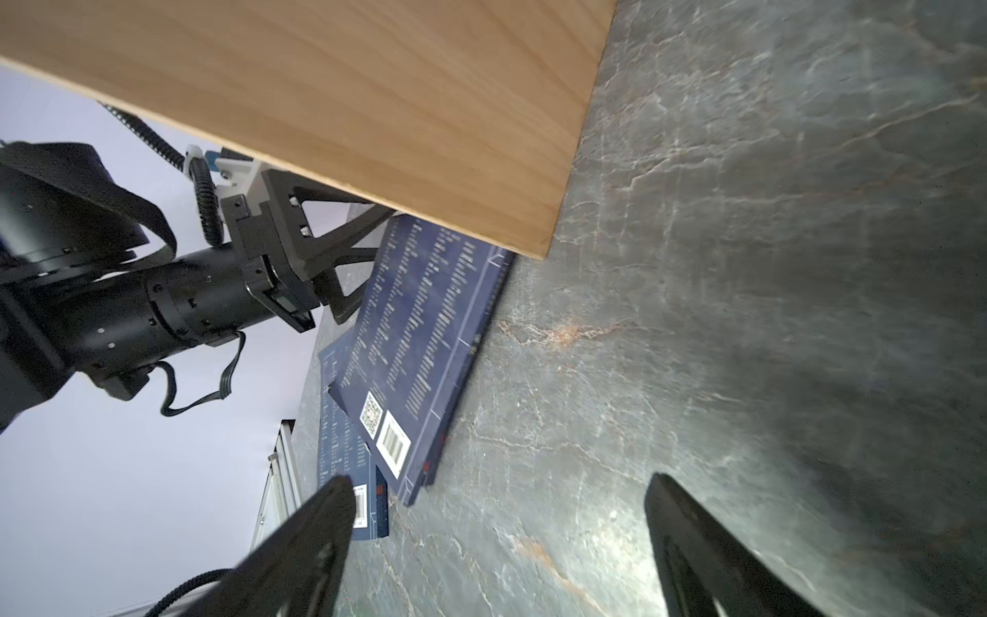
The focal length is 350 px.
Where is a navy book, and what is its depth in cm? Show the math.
Pixel: (344, 455)
Edge pixels: (324, 349), (364, 539)
Apparent span = √((364 − 324)² + (539 − 349)²) = 194 px
Physical span ≈ 19.7 cm
Depth = focal length × physical span ÷ apparent span = 350 × 19.7 ÷ 194 = 35.5 cm
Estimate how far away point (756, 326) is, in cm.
11.7
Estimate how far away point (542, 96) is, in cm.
16.6
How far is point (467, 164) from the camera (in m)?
0.148
